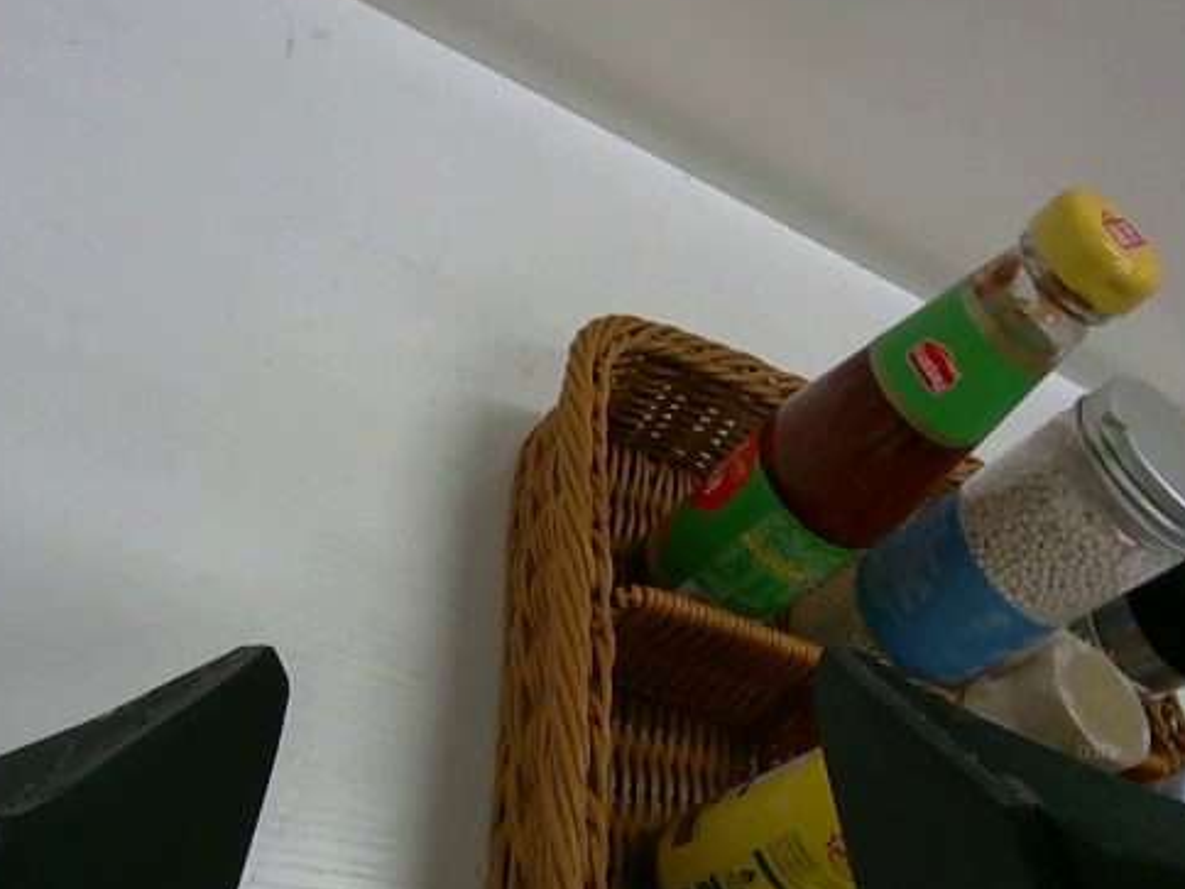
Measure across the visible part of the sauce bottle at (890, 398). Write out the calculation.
Physical size ≈ 4.2 cm
Edge pixels: (852, 357), (953, 467)
Size in the image = √((953 − 852)² + (467 − 357)²) = 149 px
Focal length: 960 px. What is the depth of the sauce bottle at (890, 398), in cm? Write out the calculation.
Distance from the camera = focal length × physical size ÷ size in the image = 960 × 4.2 ÷ 149 = 27.1 cm
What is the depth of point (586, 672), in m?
0.258
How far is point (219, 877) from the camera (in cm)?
12.5
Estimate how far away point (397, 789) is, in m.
0.279
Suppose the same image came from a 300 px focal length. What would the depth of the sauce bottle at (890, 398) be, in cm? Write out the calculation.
Distance from the camera = focal length × physical size ÷ size in the image = 300 × 4.2 ÷ 149 = 8.5 cm
